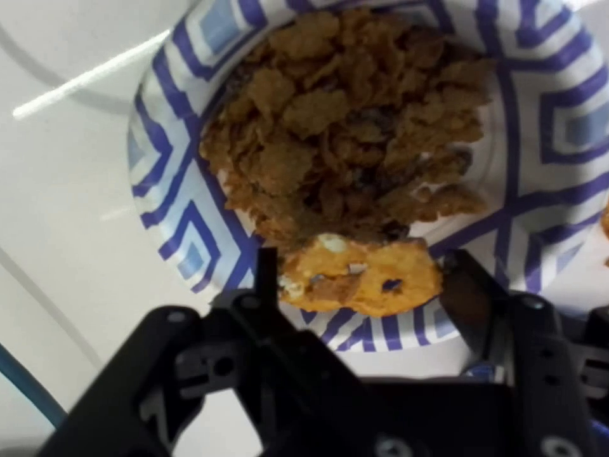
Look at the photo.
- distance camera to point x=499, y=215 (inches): 6.9
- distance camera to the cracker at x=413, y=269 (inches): 6.1
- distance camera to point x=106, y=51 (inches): 6.6
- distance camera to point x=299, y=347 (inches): 3.8
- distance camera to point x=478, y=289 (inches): 5.5
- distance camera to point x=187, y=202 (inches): 6.3
